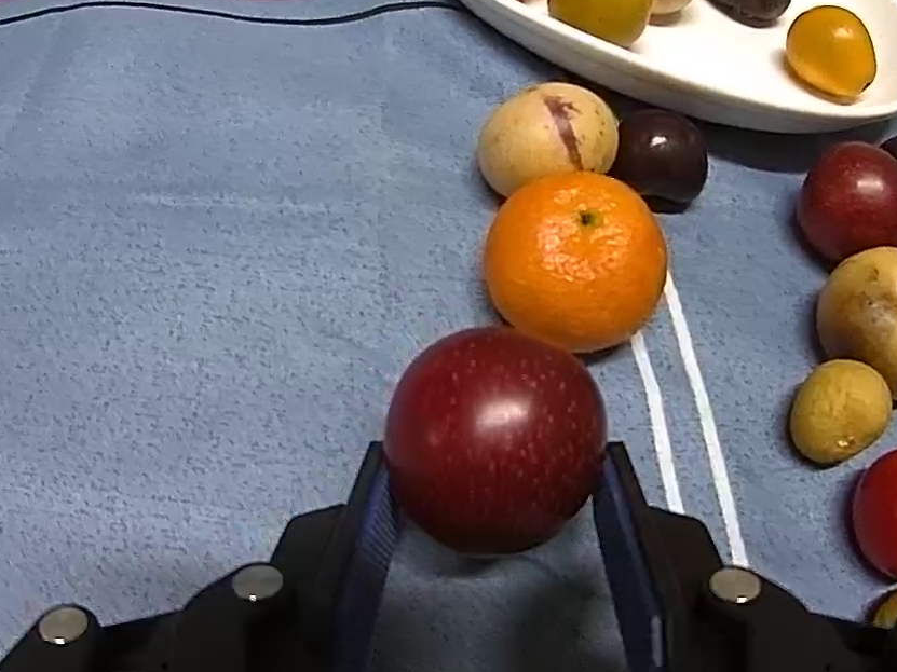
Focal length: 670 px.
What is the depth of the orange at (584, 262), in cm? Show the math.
Real size ≈ 4.3 cm
Edge pixels: (491, 225), (661, 293)
Size in pixels = √((661 − 491)² + (293 − 225)²) = 183 px
Distance = focal length × real size / size in pixels = 670 × 4.3 / 183 = 15.7 cm
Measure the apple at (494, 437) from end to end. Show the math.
Real size ≈ 3.7 cm
Edge pixels: (465, 552), (520, 335)
Size in pixels = √((520 − 465)² + (552 − 335)²) = 224 px
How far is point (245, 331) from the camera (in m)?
0.155
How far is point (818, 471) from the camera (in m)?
0.155
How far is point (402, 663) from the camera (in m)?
0.115
